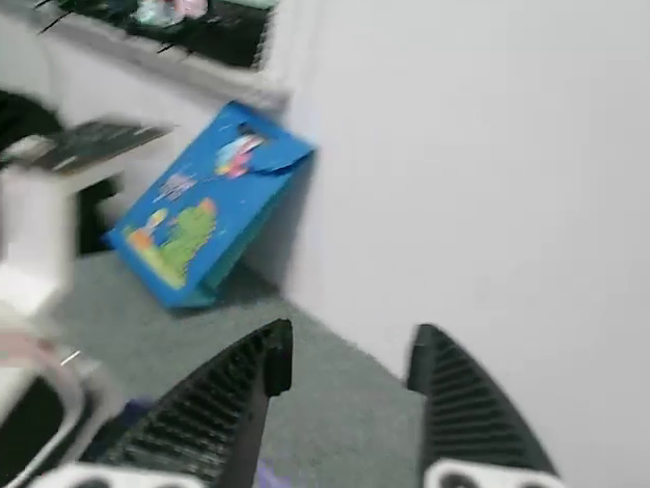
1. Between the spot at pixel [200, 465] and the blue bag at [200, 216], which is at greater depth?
blue bag at [200, 216]
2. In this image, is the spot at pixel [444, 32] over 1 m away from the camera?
No
